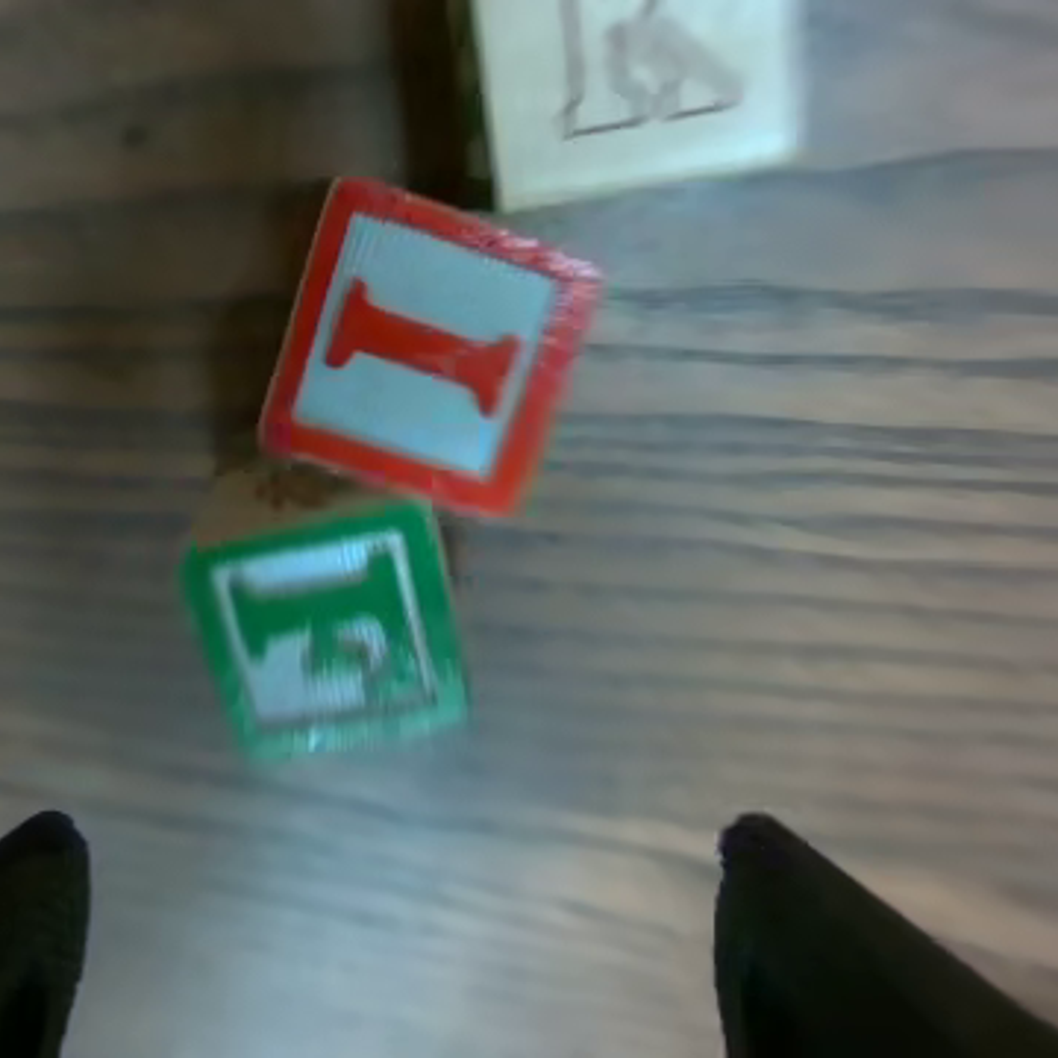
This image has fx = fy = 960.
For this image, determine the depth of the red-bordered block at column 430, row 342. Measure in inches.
3.9
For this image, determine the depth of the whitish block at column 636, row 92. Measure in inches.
3.6
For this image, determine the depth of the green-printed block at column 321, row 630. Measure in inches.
4.4
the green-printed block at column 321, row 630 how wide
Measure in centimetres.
2.9
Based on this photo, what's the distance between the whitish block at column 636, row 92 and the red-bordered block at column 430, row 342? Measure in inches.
1.2
